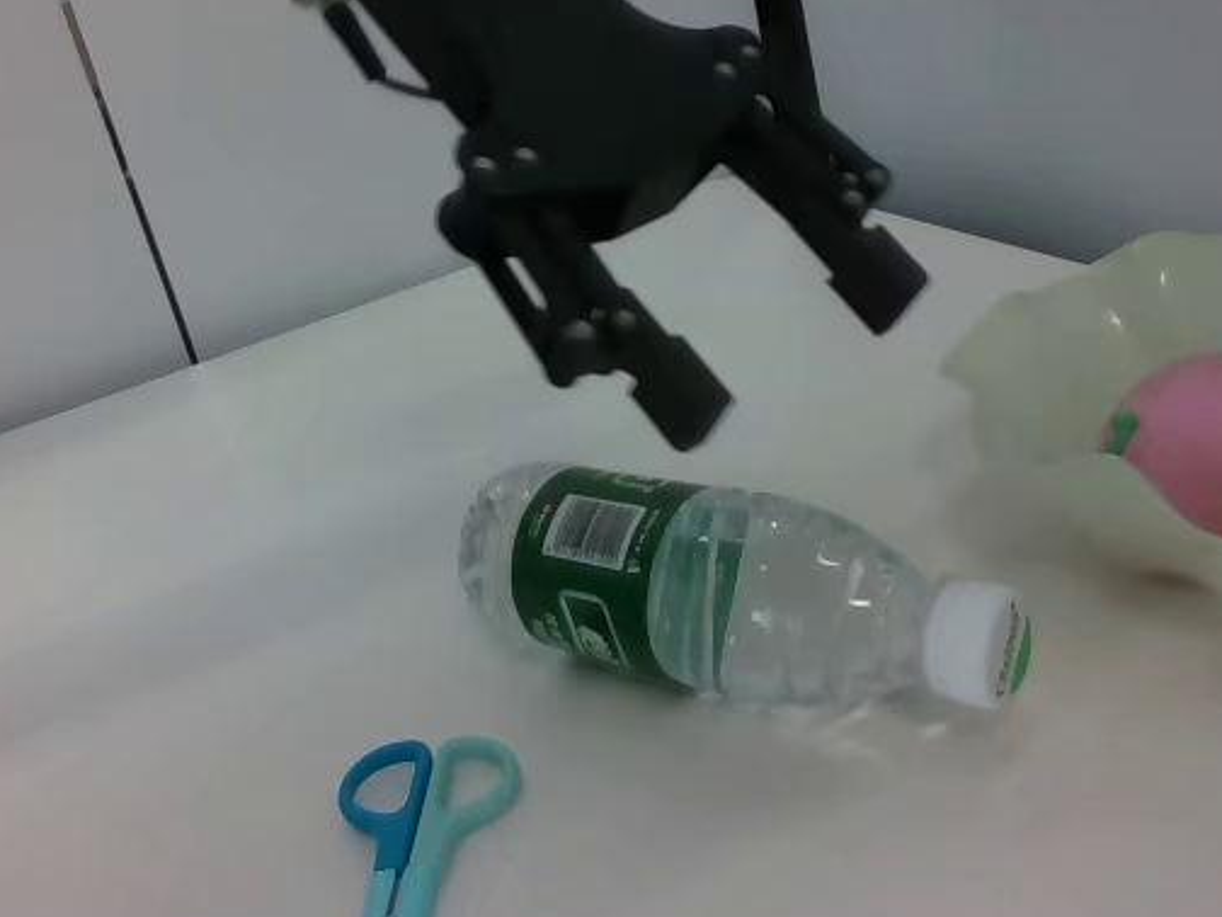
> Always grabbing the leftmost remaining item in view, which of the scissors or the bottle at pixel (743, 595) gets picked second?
The bottle
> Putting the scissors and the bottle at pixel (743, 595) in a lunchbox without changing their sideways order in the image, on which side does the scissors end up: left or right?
Left
